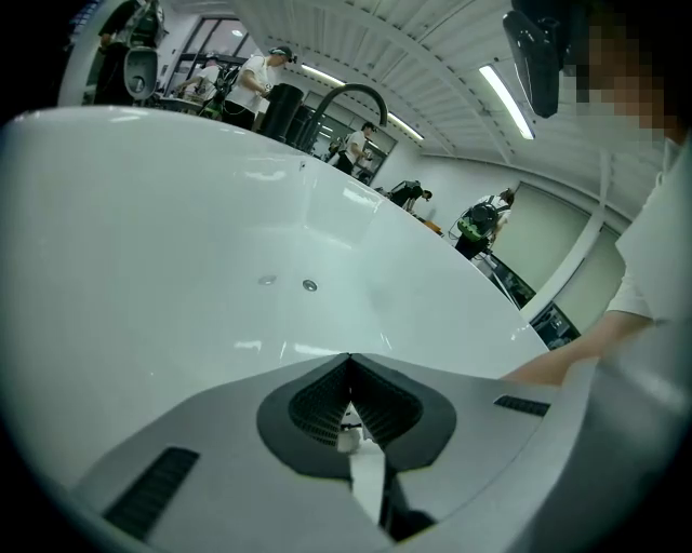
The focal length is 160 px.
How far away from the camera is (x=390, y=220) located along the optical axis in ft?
3.395

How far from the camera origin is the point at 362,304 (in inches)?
30.83

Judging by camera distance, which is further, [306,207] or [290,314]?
[306,207]

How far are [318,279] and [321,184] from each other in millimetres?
664

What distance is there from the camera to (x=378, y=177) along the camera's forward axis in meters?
5.061

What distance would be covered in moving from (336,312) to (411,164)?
6.172 metres

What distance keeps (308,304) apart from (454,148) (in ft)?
17.514

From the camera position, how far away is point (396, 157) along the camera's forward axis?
4728 millimetres

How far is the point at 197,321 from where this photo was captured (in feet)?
1.156

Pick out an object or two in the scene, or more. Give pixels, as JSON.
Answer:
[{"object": "black faucet", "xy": [351, 88]}]

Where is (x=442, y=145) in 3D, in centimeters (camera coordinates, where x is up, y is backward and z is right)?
(339.5, -326.7, 250.6)

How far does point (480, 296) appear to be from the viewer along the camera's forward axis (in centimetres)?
44.6

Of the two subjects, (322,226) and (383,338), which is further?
(322,226)

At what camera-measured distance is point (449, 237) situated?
2.841m

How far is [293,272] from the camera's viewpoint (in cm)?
70.8

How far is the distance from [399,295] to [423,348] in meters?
0.263

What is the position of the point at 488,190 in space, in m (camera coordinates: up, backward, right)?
(1.777, -2.605, 2.989)

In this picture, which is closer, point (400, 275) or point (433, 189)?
point (400, 275)
